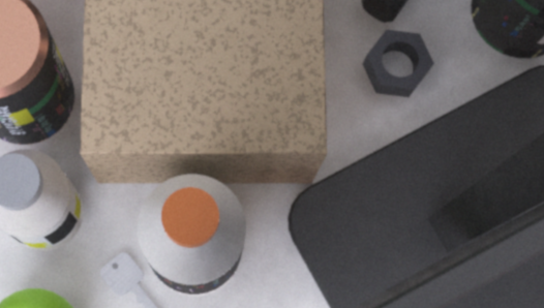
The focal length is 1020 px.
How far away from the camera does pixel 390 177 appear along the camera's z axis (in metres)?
0.671

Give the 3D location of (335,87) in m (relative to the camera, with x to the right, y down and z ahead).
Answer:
(0.043, -0.045, 0.693)

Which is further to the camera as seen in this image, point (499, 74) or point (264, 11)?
point (499, 74)

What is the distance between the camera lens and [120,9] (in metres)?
0.598

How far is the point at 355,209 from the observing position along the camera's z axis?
0.666 metres

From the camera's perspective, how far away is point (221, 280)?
60.7cm

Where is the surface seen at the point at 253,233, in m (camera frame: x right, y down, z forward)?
(-0.012, 0.052, 0.669)

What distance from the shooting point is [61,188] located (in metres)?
0.584

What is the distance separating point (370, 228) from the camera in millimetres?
663

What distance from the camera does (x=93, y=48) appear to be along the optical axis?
1.941ft

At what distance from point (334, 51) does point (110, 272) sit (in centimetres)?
21.1

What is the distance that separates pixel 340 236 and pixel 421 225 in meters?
0.052

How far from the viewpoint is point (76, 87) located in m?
0.683

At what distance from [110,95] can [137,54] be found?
0.029 metres

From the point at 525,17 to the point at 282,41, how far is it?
153 mm
